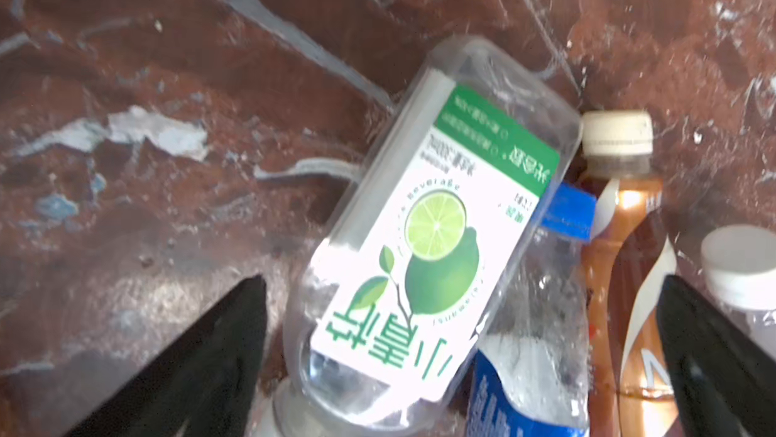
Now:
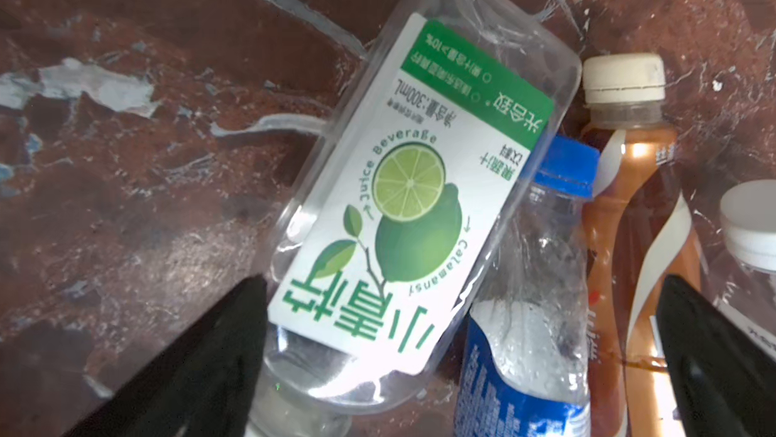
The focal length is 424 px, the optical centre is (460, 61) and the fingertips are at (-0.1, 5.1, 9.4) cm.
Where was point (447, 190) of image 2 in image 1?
[468, 232]
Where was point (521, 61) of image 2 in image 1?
[529, 117]
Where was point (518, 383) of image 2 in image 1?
[526, 409]
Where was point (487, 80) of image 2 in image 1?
[505, 136]
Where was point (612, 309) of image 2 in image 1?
[607, 343]
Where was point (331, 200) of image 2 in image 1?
[368, 240]
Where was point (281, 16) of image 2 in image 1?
[321, 71]
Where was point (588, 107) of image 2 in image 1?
[585, 158]
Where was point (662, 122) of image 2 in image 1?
[651, 172]
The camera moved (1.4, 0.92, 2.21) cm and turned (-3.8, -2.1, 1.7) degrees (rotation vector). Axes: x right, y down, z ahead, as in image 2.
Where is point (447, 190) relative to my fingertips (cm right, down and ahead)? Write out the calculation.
Match in image 1: (468, 232)
Lens distortion: small
Corrected for the turn = (468, 232) rotated by (3.8, 2.1, -1.7) degrees = (488, 200)
Shift in x = 488 - 447 = 41 px
Pixels from centre = 488 - 460 = 28 px
Depth = (focal length * move right - pixels from centre * move ahead) / shift = (424 * 1.4 - 28 * 2.21) / 41 = (593.6 - 61.88) / 41 = 531.72 / 41 = 13.0 cm
Right of the camera ≈ -0.4 cm
Down from the camera ≈ 3.7 cm
Offset = (right, down, depth) - fingertips = (-0.4, 3.7, 13.0) - (-0.1, 5.1, 9.4) = (-0.3, -1.4, 3.6) cm
Is that point where the fingertips would close? no
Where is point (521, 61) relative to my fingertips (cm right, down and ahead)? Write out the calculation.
Match in image 1: (529, 117)
Lens distortion: small
Corrected for the turn = (529, 117) rotated by (3.8, 2.1, -1.7) degrees = (546, 87)
Shift in y = 87 - 61 = 26 px
Pixels from centre = 87 - 61 = 26 px
Depth = (focal length * move down - pixels from centre * move ahead) / shift = (424 * 0.92 - 26 * 2.21) / 26 = (390.08 - 57.46) / 26 = 332.62 / 26 = 12.8 cm
Right of the camera = (x - centre x) * depth / focal length = (521 - 460) * 12.8 / 424 = 1.8 cm
Down from the camera = (y - centre y) * depth / focal length = (61 - 61) * 12.8 / 424 = 0.0 cm
Offset = (right, down, depth) - fingertips = (1.8, 0.0, 12.8) - (-0.1, 5.1, 9.4) = (1.9, -5.1, 3.4) cm
Is that point where the fingertips would close? no
